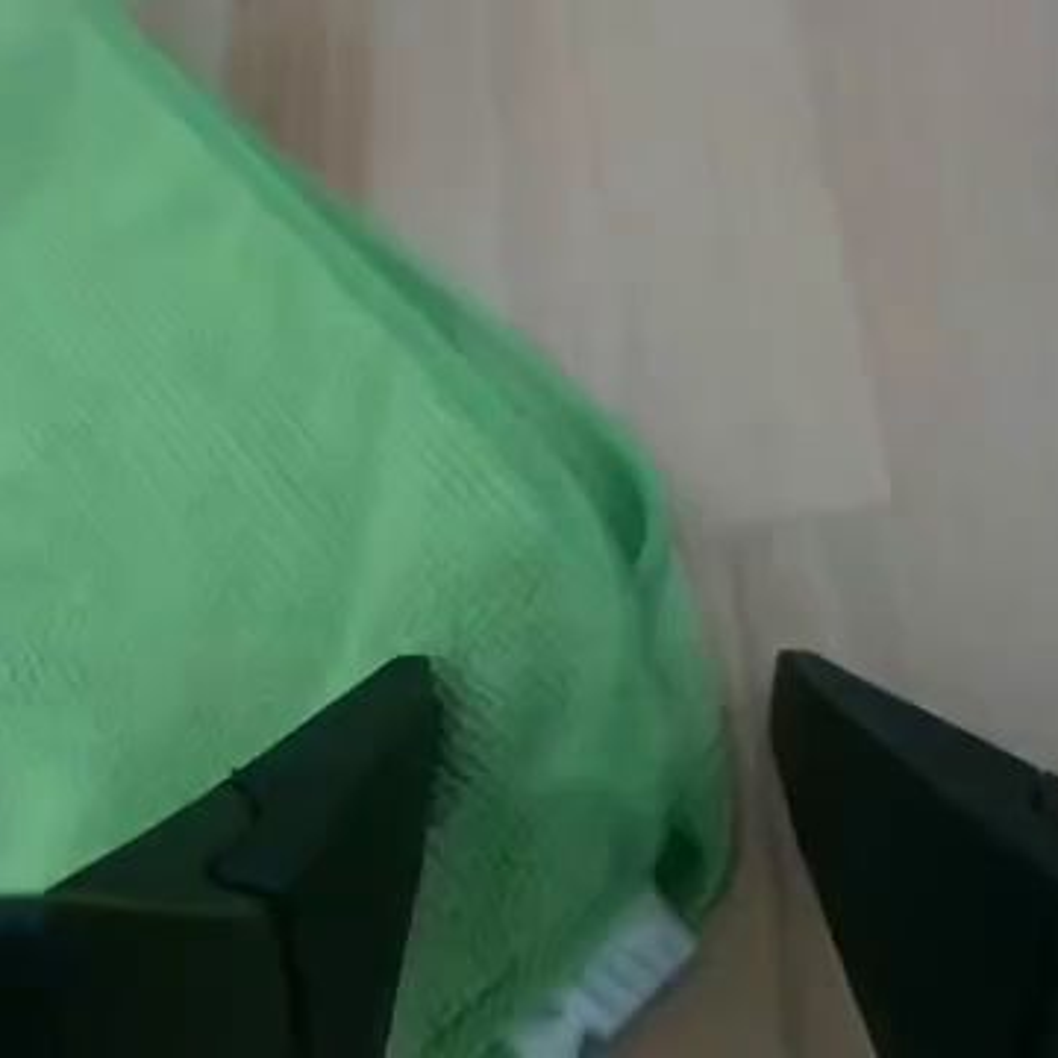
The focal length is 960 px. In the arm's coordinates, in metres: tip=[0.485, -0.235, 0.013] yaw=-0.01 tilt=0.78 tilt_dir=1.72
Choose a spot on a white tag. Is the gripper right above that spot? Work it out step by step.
White tag: pixel (601, 971)
Spot straight below the gripper: (609, 704)
Offset right in the picture ≈ -0.002 m
Offset up in the picture ≈ -0.029 m
Picture right, in the arm's axes = (cos(yaw), sin(yaw)) = (cos(-0.01), sin(-0.01)) = (1.000, -0.010)
Picture up, in the arm's axes = (-sin(yaw), cos(yaw)) = (0.010, 1.000)
Move = offset right × picture right + offset up × picture up = -0.002 × (1.000, -0.010) + (-0.029) × (0.010, 1.000) = (-0.002, -0.029) m
Goal = tip + move = (0.485, -0.235) + (-0.002, -0.029) = (0.483, -0.264) m
Distance to move = √((-0.002)² + (-0.029)²) = 0.029 m
Lined up (within 0.02 m)? 0.029 ≥ 0.02, so no
